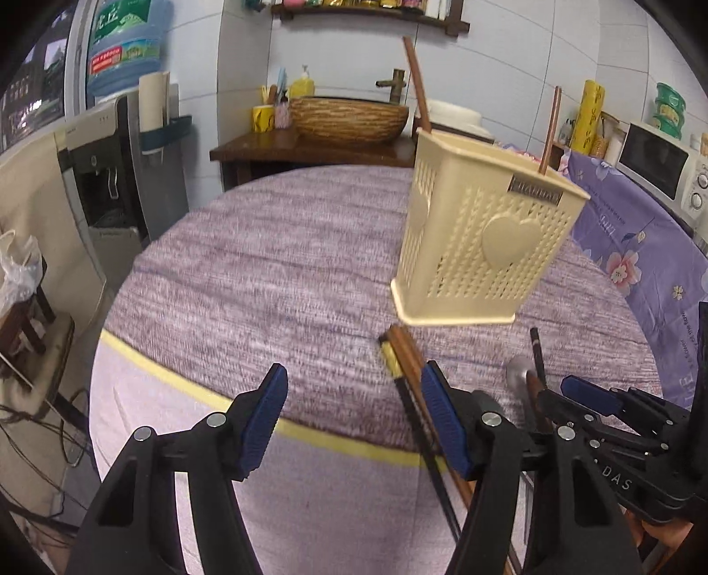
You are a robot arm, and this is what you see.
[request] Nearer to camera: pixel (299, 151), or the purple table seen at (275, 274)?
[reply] The purple table seen at (275, 274).
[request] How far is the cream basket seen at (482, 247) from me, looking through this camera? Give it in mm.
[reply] ~181 mm.
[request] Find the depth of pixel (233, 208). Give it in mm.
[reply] ~360 mm.
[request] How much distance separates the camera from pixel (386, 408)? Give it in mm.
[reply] ~179 mm.
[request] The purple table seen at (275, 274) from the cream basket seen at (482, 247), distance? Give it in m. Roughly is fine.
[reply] ~0.19 m.
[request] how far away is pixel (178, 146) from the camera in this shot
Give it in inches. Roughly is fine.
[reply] ~26 in.
